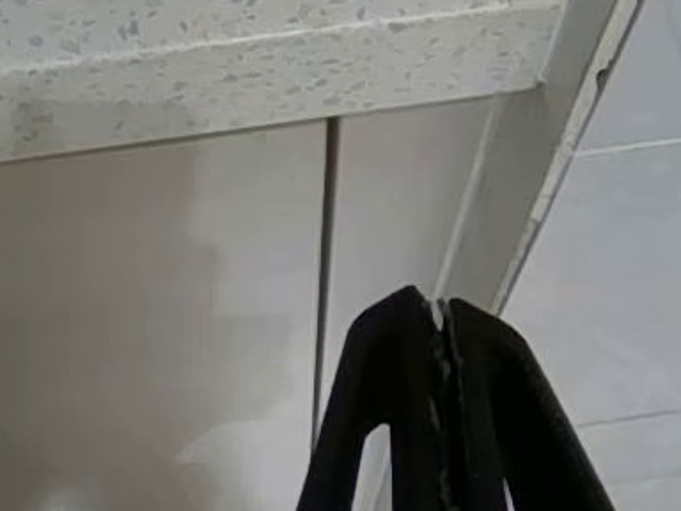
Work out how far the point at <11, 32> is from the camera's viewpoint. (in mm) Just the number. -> 276
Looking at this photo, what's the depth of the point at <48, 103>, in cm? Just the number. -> 28.2
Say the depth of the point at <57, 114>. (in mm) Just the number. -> 285
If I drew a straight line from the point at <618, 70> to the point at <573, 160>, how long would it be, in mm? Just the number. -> 61
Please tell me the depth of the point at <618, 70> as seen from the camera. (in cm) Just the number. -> 28.2
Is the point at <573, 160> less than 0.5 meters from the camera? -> Yes.
